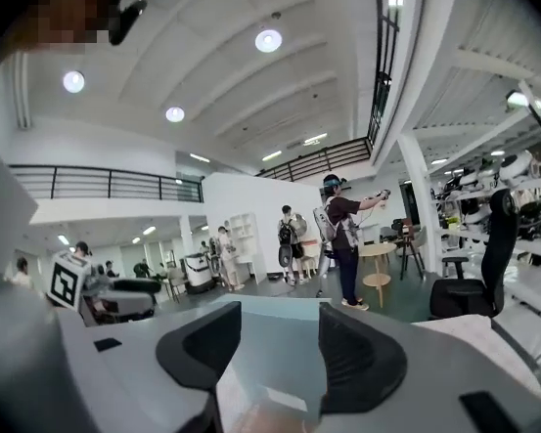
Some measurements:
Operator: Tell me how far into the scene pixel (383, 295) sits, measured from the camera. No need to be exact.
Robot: That's 153 centimetres.
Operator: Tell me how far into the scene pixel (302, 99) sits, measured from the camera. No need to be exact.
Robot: That's 507 centimetres.
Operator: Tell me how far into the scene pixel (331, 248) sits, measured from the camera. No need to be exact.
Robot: That's 163 centimetres.
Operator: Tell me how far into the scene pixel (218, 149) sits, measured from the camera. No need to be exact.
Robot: That's 658 centimetres.
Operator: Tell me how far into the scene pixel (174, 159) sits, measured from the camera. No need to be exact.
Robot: That's 481 centimetres.
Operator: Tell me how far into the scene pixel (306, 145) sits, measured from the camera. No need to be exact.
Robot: That's 785 centimetres.
